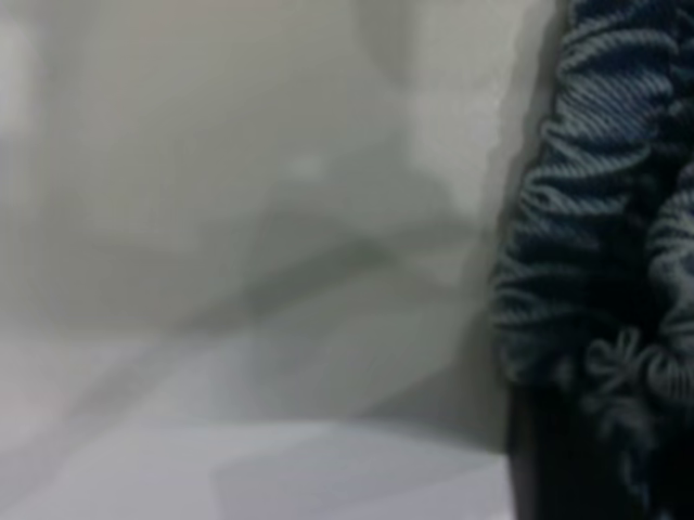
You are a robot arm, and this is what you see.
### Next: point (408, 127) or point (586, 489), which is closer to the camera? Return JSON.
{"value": "point (586, 489)"}

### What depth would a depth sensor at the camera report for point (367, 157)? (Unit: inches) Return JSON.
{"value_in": 7}

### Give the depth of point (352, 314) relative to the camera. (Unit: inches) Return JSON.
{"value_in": 7}

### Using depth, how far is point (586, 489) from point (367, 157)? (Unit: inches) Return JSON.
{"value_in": 4}

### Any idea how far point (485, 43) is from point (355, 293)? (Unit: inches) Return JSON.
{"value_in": 3}

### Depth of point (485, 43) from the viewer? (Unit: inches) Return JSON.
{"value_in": 7}

